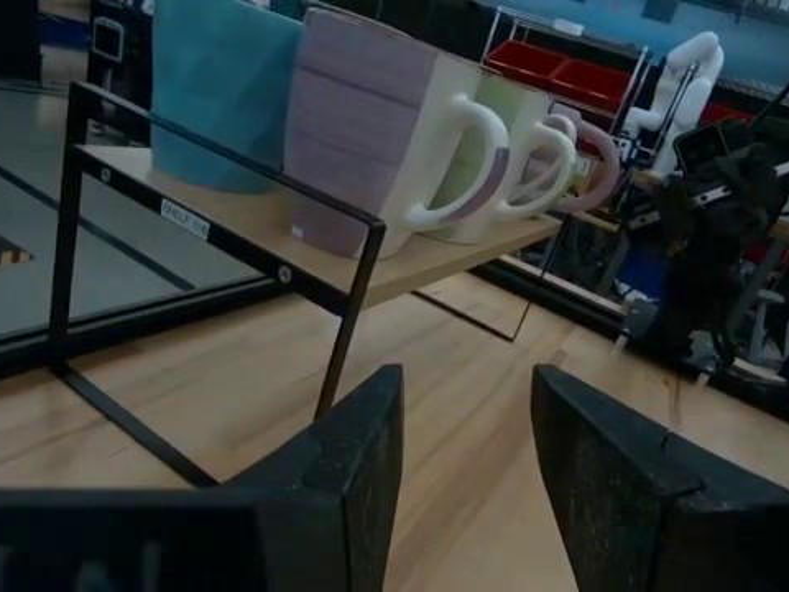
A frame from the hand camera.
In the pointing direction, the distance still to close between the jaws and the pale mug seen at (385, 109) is 14.2 cm.
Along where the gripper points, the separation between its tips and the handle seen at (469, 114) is 15.1 cm.
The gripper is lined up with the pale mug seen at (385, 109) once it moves 2.8 cm left and 5.5 cm up.
